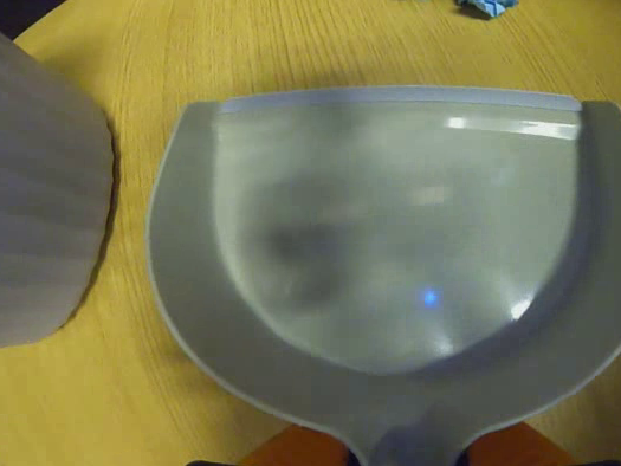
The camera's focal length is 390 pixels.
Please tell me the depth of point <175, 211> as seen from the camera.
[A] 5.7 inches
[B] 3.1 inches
A
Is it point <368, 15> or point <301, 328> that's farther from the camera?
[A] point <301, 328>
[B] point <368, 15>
B
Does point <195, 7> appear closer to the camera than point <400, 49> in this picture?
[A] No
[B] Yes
A
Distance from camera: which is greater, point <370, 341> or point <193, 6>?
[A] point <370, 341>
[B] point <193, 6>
B
